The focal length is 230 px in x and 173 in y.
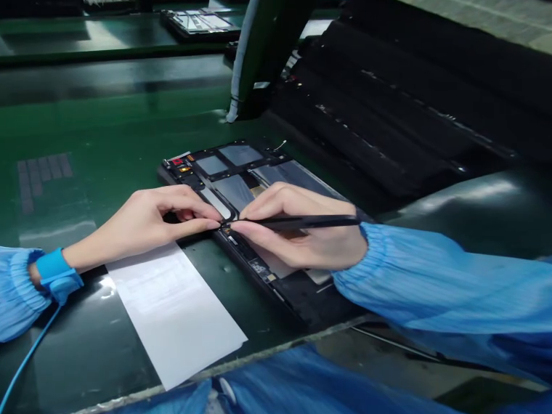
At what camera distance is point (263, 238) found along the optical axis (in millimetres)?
174

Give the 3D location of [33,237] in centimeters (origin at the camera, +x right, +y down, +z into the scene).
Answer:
(-23.0, 4.3, 15.4)

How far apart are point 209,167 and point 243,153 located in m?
0.054

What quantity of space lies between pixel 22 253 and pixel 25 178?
0.153 meters

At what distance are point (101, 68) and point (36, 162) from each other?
83.5cm

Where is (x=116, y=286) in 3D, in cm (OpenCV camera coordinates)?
(-13.2, 9.5, 16.5)

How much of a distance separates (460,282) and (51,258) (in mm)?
281

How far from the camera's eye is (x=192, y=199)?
0.189 meters

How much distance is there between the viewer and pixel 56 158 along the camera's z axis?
8.17 inches

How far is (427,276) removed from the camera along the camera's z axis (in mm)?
205

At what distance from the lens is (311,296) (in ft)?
0.690

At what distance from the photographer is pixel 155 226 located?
0.525 ft

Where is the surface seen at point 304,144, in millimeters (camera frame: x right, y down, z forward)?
(35, -115, 352)

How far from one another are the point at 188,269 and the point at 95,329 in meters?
0.098

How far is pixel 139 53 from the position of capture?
0.526 m

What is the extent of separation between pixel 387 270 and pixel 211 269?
0.132 metres

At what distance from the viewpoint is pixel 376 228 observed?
231mm

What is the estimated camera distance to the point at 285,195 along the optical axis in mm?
161
